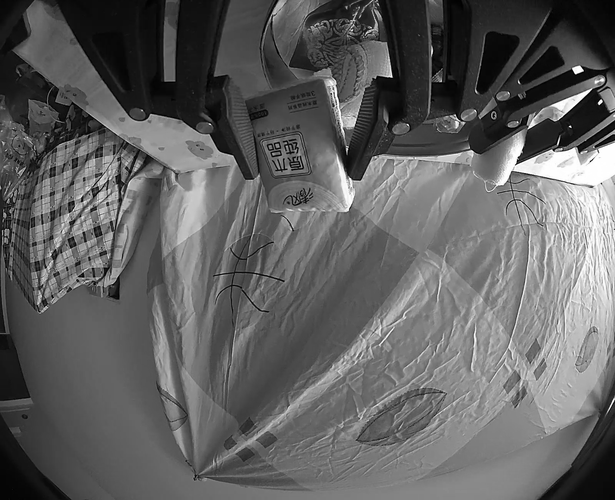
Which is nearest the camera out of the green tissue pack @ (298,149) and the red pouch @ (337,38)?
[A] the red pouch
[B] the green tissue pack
[B] the green tissue pack
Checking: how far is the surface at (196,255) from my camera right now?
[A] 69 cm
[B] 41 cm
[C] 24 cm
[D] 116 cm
[B] 41 cm
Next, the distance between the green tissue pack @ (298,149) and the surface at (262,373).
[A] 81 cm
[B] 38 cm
[B] 38 cm
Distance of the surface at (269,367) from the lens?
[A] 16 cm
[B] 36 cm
[B] 36 cm
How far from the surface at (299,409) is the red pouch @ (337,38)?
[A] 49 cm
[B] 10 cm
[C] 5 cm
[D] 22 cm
[A] 49 cm
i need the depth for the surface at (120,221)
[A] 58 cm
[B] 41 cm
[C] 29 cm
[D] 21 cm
[B] 41 cm
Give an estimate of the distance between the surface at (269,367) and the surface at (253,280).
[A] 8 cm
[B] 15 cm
[B] 15 cm
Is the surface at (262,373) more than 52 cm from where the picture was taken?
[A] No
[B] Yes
[A] No
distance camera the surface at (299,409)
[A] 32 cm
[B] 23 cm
[A] 32 cm
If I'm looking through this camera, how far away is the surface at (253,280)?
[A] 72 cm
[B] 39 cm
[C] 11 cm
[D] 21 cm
[B] 39 cm
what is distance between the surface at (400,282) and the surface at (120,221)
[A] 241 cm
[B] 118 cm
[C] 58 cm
[C] 58 cm
